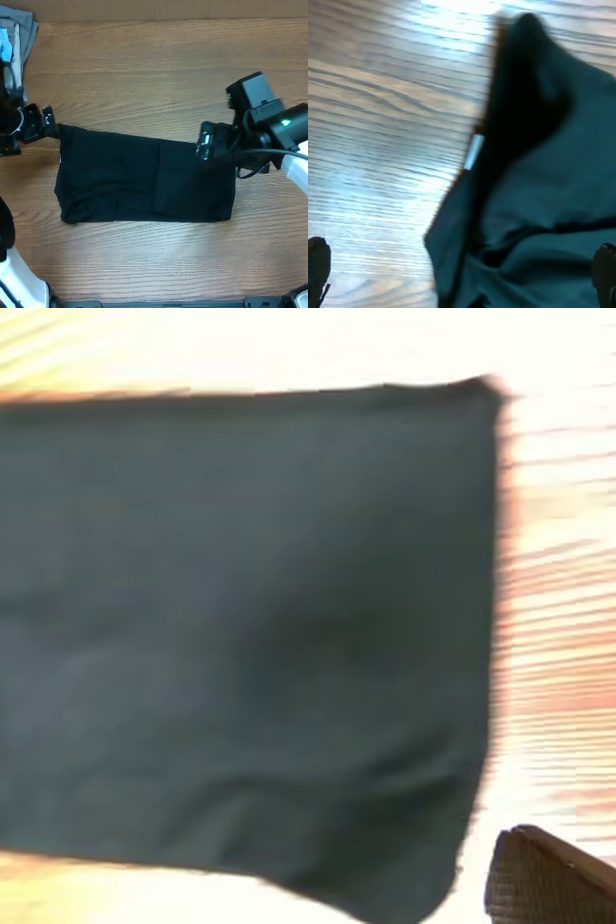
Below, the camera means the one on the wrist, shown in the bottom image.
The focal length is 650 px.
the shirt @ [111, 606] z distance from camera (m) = 0.264
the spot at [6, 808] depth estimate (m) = 0.294
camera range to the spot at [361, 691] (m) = 0.258
